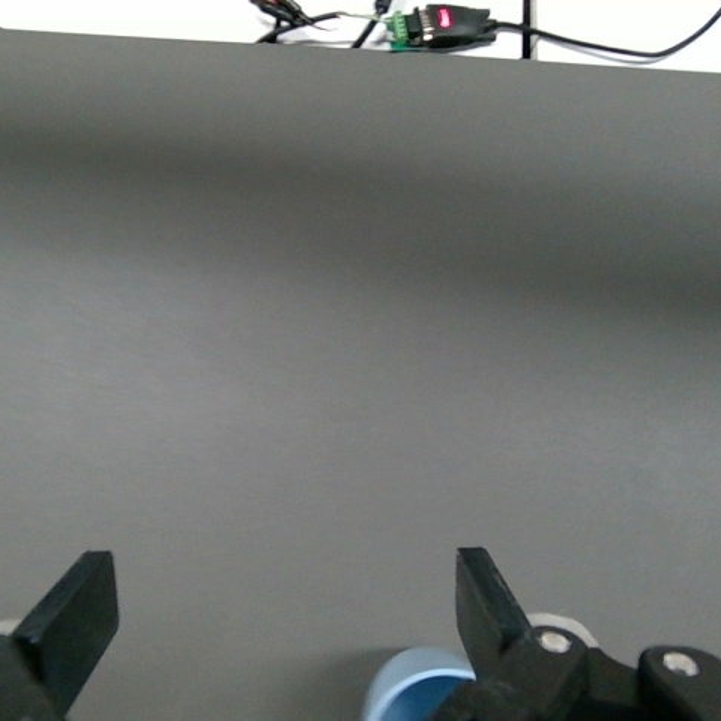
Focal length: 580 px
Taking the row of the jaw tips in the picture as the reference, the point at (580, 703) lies below it.
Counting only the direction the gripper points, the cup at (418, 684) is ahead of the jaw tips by 0.130 metres.
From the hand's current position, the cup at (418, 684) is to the right.
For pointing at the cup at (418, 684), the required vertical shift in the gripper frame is down.
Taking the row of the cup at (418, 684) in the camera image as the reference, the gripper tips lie above it.
